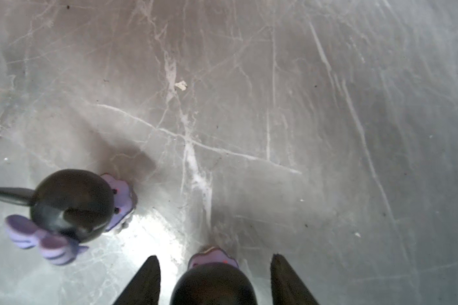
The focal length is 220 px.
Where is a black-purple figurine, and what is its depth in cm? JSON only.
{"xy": [80, 203], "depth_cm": 9.8}
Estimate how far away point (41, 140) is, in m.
0.146
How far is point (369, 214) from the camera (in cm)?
12.9
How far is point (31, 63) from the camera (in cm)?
15.2
